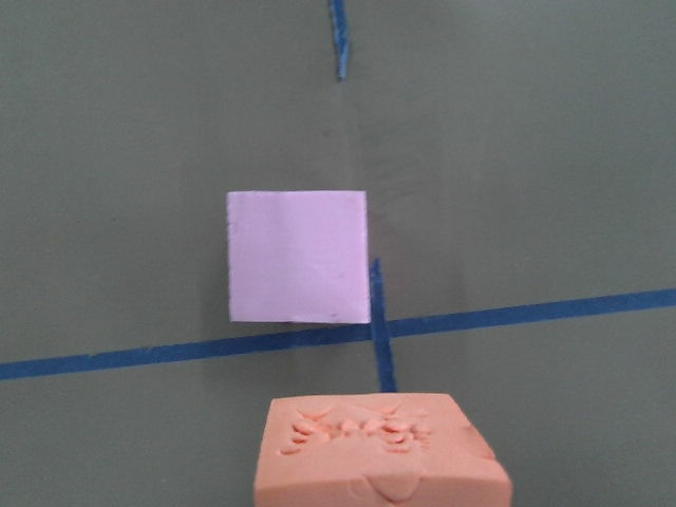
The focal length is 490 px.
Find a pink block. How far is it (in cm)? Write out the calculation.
Location: (299, 243)
Edges: (229, 257), (367, 257)
Apparent size = 367 - 229 = 138 px
Real size: about 6.2 cm
Distance = focal length * real size / apparent size = 490 * 6.2 / 138 = 22.0 cm
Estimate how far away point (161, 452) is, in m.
0.278
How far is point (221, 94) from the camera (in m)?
0.280
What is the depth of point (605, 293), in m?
0.272
